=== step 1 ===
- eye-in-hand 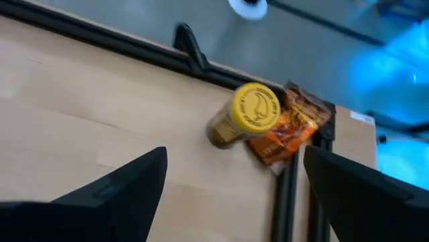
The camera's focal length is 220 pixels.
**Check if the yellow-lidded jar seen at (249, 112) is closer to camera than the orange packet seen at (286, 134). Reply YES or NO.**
YES.

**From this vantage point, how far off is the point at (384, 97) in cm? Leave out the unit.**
164.6

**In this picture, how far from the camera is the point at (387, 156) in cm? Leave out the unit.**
150.6

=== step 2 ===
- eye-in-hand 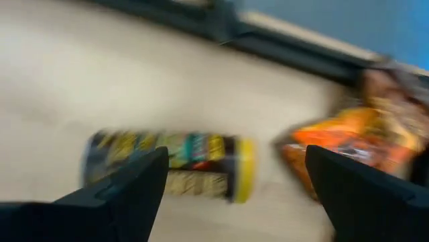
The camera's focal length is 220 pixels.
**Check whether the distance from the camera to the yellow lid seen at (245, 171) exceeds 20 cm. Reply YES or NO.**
NO.

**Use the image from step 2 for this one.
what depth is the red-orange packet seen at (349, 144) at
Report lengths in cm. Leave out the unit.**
17.1

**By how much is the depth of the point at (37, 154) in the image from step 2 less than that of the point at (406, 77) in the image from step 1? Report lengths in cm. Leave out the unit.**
160.2

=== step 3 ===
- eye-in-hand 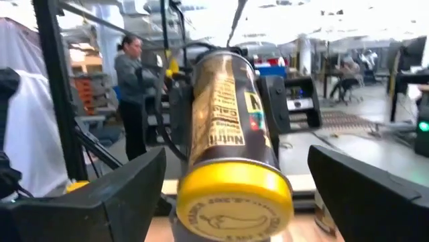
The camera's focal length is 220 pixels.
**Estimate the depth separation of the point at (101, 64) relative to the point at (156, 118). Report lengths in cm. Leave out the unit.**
384.8

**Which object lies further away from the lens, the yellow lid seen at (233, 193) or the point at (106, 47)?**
point at (106, 47)

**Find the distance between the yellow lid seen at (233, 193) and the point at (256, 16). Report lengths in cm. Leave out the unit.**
466.1

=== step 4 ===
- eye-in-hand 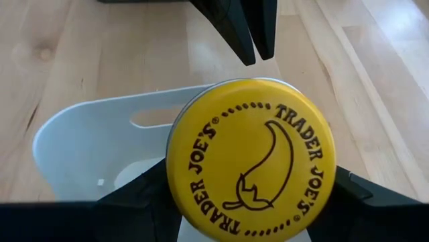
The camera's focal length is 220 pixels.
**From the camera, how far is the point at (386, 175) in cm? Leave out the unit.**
18.0

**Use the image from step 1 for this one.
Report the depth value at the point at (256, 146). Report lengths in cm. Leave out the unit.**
29.8

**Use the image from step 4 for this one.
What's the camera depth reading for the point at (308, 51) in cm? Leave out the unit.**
24.5

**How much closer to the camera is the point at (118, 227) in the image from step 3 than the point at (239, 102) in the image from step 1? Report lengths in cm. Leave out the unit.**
13.9

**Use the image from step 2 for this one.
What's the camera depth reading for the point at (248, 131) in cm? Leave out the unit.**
19.2

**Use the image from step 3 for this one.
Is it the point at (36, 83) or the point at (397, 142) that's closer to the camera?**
point at (36, 83)

